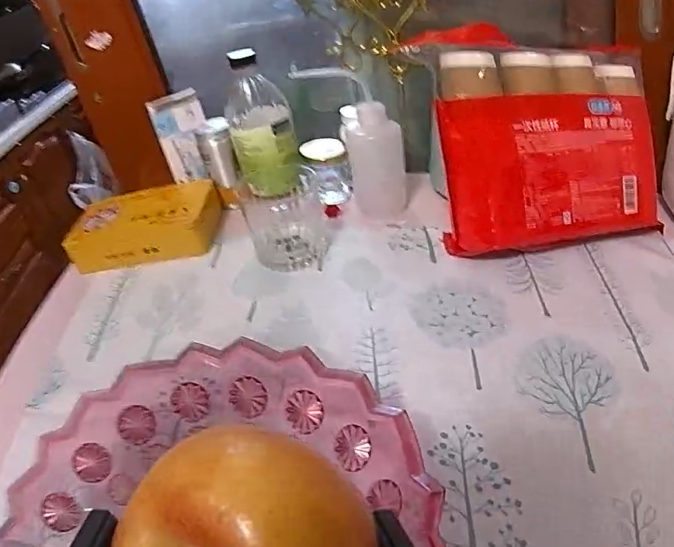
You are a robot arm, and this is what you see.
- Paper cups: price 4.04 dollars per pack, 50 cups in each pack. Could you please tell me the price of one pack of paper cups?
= One pack of paper cups costs 4.04 dollars.
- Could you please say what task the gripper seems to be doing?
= Picking up or placing a round fruit
- How far off is the spot at pixel (129, 123) from whoever took this picture? I need it in centimetres. Just the number.
= 62.4
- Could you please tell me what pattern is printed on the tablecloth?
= The tablecloth is printed with trees in grey and bluish-green tones.
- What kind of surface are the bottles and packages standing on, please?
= A table covered with a cloth
- Quick one: depth of the pink plate at pixel (239, 403)? I need it in centimetres. Just the number.
= 31.7
- depth from camera for the yellow box at pixel (145, 224)
I need it in centimetres. Just the number.
= 51.9
